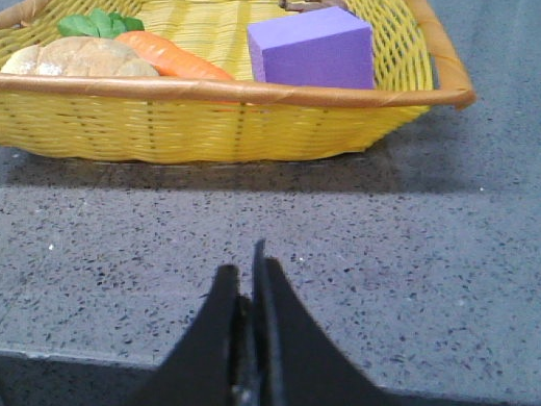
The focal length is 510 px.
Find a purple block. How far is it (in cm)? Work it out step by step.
Pixel: (311, 48)
Endpoints: (249, 47), (371, 47)
Size in pixels = 371 - 249 = 122 px
True size ≈ 7.0 cm
Depth = focal length * true size / size in pixels = 510 * 7.0 / 122 = 29.3 cm
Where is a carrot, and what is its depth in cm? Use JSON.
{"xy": [172, 53], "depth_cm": 35.7}
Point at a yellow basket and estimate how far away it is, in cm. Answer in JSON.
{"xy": [182, 123], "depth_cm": 26.3}
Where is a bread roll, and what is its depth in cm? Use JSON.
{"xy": [78, 58], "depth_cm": 30.3}
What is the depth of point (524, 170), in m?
0.295
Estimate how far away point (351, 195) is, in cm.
27.5
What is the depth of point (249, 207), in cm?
26.7
